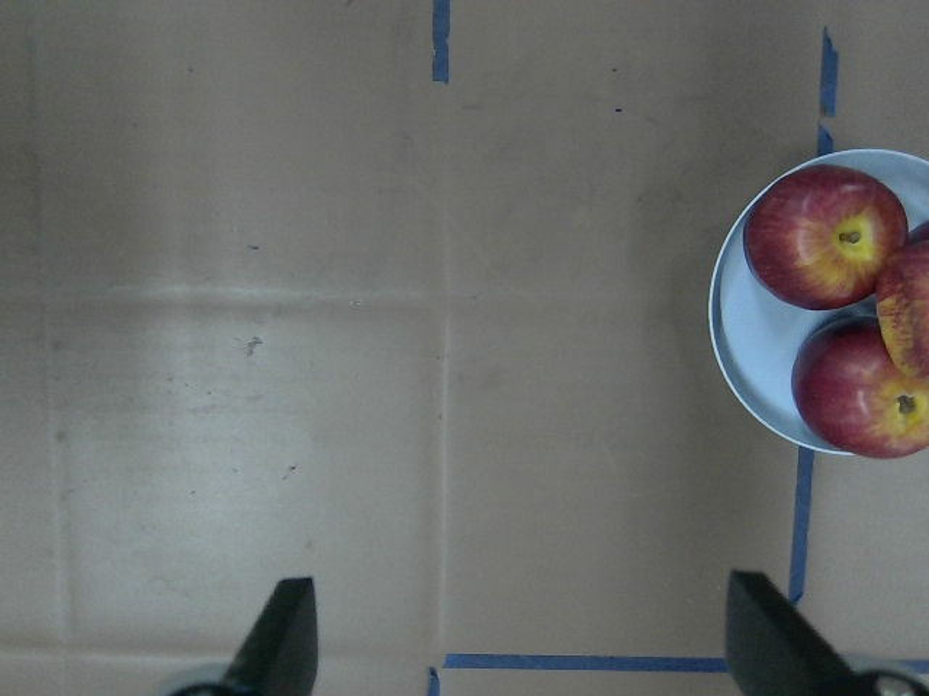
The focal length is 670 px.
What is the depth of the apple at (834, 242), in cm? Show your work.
True size ≈ 7.0 cm
Edges: (762, 196), (878, 271)
Size in the image = sqrt((878 - 762)^2 + (271 - 196)^2) = 138 px
Distance from the camera = focal length * true size / size in the image = 670 * 7.0 / 138 = 34.0 cm
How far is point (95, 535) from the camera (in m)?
0.43
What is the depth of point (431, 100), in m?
0.41
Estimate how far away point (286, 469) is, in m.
0.43
